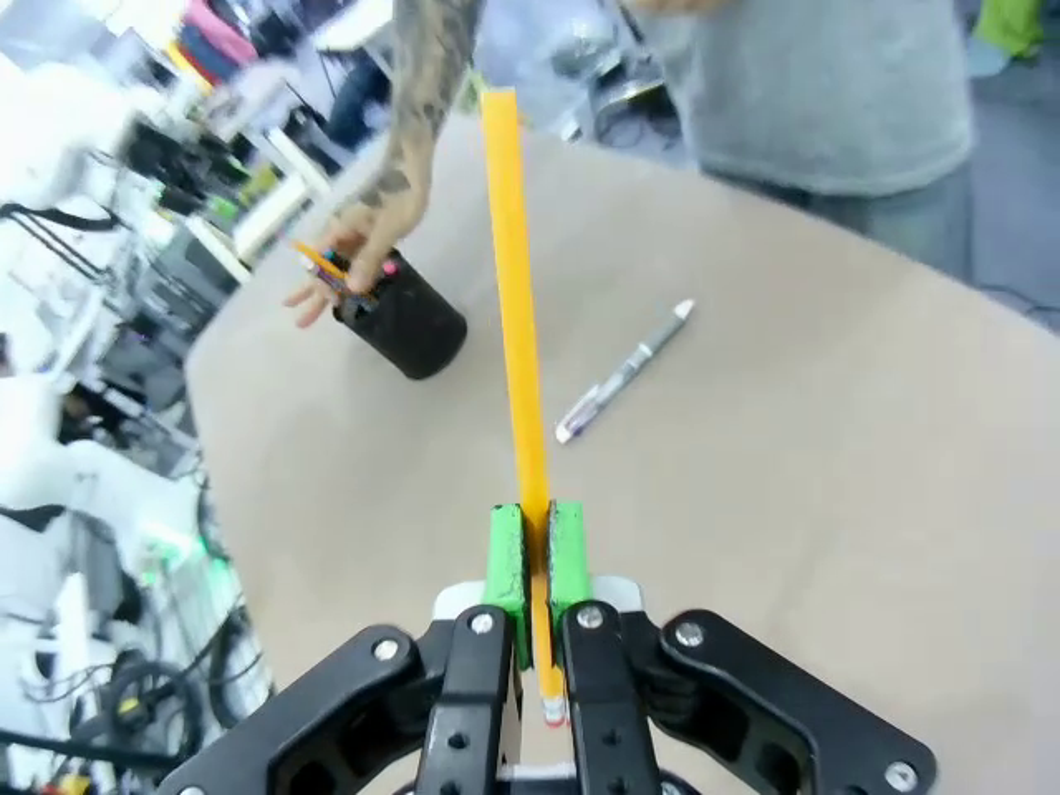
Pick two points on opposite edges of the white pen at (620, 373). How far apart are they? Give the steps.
Real size ~ 14.2 cm
Opposite edges: (558, 438), (692, 300)
Size in the image = sqrt((692 - 558)**2 + (438 - 300)**2) = 192 px
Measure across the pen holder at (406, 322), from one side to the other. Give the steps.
Real size ~ 7.2 cm
Opposite edges: (376, 350), (434, 291)
Size in the image = sqrt((434 - 376)**2 + (350 - 291)**2) = 83 px
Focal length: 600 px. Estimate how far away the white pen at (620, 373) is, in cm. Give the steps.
Distance from the camera = focal length * real size / size in the image = 600 * 14.2 / 192 = 44.4 cm
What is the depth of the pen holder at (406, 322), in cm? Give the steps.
Distance from the camera = focal length * real size / size in the image = 600 * 7.2 / 83 = 52.0 cm
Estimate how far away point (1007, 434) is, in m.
0.275
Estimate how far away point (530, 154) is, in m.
0.658
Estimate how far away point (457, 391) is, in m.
0.522
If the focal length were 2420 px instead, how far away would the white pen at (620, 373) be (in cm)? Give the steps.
Distance from the camera = focal length * real size / size in the image = 2420 * 14.2 / 192 = 179.0 cm
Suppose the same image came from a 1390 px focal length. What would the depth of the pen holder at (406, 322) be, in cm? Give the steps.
Distance from the camera = focal length * real size / size in the image = 1390 * 7.2 / 83 = 120.6 cm
